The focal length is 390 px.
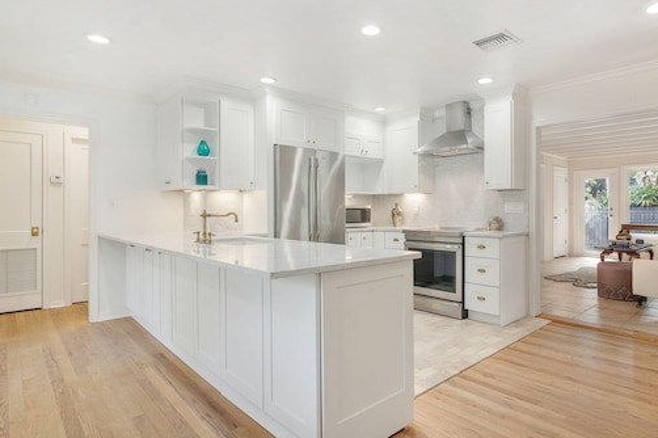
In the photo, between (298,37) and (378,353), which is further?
(298,37)

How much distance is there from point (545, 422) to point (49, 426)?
8.83 ft

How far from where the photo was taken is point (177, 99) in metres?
4.18

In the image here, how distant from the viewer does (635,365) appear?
2.75m

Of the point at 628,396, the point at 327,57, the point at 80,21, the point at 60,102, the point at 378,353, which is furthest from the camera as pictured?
the point at 60,102

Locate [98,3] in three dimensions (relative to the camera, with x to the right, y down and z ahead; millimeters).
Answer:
(-1396, -1327, 2519)

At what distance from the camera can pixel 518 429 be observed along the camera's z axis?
2.00 metres

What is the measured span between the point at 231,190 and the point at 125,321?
1.75 meters

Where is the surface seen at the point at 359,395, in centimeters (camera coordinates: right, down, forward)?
(15, 84, 186)

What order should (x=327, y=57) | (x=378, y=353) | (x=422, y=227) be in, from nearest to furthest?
1. (x=378, y=353)
2. (x=327, y=57)
3. (x=422, y=227)

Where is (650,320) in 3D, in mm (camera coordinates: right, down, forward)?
(3323, 1046, 3741)

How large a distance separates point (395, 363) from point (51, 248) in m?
4.61

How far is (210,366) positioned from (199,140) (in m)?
2.56

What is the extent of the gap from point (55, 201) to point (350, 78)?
3806mm

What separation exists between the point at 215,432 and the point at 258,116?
319 centimetres

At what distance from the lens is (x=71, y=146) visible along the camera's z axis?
16.5 ft

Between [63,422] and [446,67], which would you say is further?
[446,67]

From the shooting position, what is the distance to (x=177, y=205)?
478 cm

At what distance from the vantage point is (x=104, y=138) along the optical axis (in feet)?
14.3

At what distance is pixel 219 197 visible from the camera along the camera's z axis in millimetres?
4691

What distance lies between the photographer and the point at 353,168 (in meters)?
5.57

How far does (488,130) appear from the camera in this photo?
13.5ft
